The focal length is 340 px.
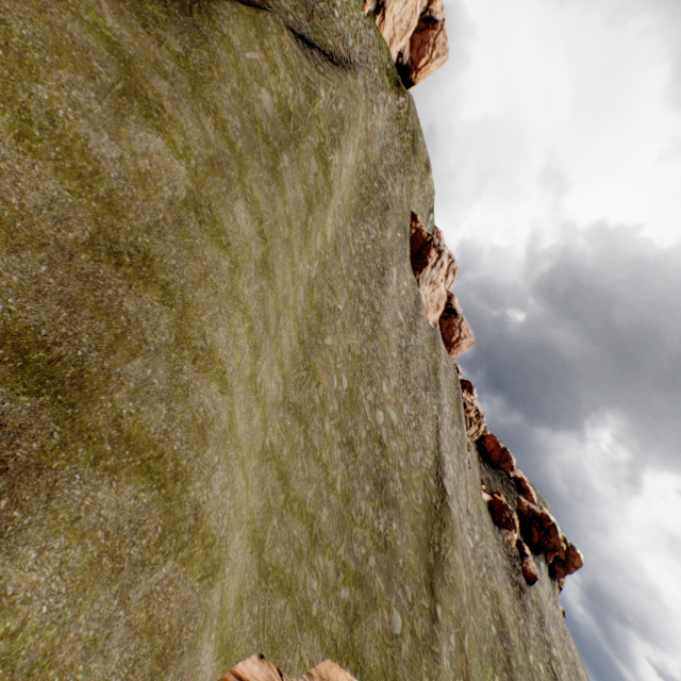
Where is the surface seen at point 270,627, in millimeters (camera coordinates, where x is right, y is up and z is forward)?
(-2666, -10968, 13023)

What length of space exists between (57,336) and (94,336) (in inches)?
24.8

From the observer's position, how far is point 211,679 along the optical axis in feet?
32.4

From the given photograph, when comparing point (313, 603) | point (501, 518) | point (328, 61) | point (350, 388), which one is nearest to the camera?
point (313, 603)

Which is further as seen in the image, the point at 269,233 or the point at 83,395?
the point at 269,233

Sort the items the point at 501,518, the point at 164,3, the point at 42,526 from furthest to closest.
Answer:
the point at 501,518 → the point at 164,3 → the point at 42,526

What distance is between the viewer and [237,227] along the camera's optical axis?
12.7 m

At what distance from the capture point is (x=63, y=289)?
7367 mm

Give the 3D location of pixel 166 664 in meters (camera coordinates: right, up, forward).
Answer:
(-4.03, -7.50, 7.88)

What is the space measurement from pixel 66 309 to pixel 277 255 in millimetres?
9631

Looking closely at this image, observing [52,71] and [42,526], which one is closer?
[42,526]

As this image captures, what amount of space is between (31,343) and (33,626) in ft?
16.1

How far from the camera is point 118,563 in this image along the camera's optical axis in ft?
22.7

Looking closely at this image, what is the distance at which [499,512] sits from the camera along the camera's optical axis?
182 feet

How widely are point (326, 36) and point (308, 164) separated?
23085 mm

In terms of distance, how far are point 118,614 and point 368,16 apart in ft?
208

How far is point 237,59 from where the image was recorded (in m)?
15.0

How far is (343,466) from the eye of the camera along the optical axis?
21.7m

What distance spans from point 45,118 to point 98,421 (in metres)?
6.86

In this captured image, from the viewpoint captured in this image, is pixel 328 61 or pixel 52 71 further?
pixel 328 61

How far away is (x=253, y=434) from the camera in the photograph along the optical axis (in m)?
13.4

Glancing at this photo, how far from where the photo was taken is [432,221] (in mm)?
72438

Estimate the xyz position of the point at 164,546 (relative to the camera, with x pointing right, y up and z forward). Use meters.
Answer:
(-4.00, -4.67, 7.73)
